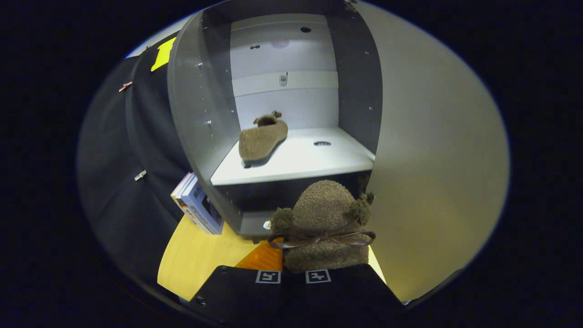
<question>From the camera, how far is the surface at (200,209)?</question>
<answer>14.9 in</answer>
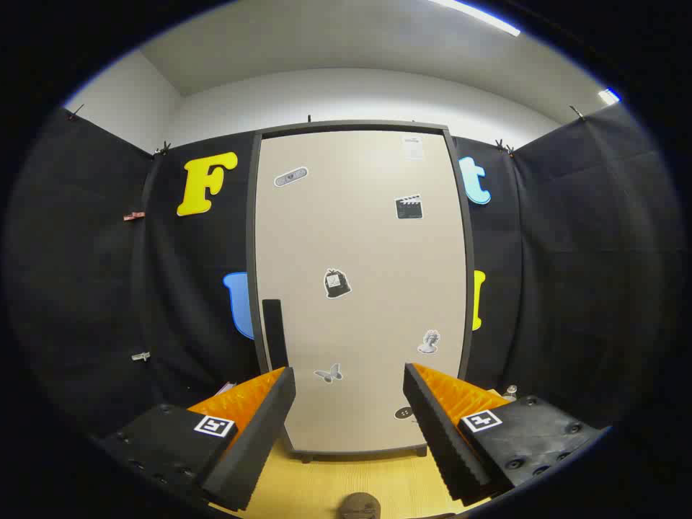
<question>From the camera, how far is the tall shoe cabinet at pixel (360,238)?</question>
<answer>14.4 in</answer>
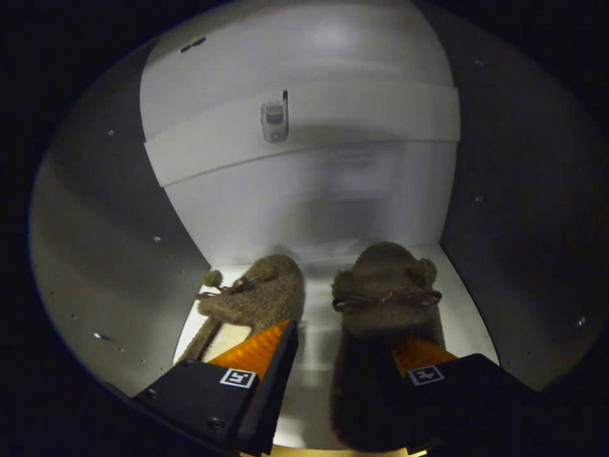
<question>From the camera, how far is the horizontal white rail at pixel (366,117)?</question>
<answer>5.8 in</answer>
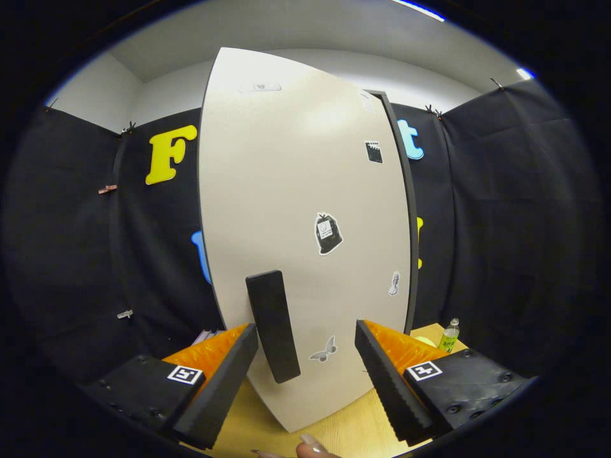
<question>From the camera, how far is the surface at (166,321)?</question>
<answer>29.2 in</answer>
